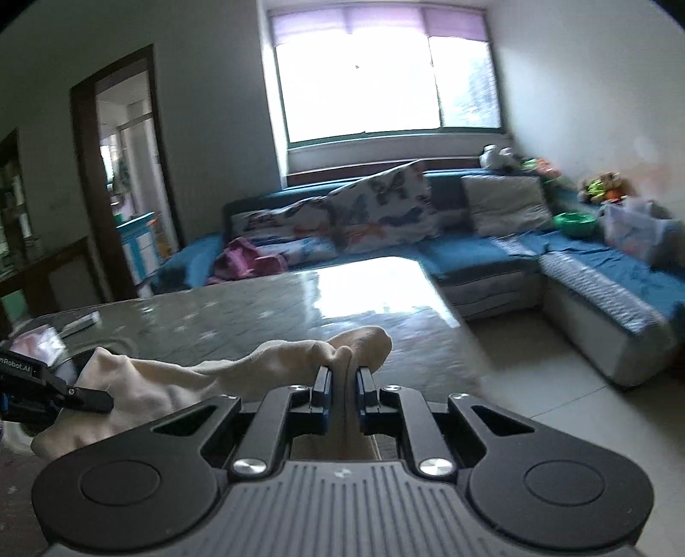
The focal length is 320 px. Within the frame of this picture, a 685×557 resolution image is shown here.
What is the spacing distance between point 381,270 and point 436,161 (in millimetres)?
1953

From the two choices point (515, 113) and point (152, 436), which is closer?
point (152, 436)

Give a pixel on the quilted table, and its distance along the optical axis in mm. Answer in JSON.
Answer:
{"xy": [266, 312], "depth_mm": 510}

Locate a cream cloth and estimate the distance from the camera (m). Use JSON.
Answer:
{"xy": [205, 377], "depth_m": 0.214}

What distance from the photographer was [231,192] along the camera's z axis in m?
1.965

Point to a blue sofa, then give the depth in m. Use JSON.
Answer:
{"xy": [492, 256], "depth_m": 1.459}

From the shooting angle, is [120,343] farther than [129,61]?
No

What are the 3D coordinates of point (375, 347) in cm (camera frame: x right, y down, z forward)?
(1.7, 2.5, 16.1)

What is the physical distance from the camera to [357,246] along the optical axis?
1801mm

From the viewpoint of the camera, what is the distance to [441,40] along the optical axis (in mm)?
2132

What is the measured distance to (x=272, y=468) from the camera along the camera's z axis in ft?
0.183

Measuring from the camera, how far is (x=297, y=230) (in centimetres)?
183.2

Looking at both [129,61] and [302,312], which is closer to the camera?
[302,312]

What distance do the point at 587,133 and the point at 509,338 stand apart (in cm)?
158.2

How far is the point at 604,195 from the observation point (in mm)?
1392

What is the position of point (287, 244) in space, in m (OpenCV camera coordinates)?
(-0.302, -0.294, 1.739)

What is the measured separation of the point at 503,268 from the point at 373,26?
2432 mm

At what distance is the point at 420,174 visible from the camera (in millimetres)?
1802

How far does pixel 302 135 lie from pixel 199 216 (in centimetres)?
118.8

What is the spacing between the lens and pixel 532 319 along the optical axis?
150.9 centimetres
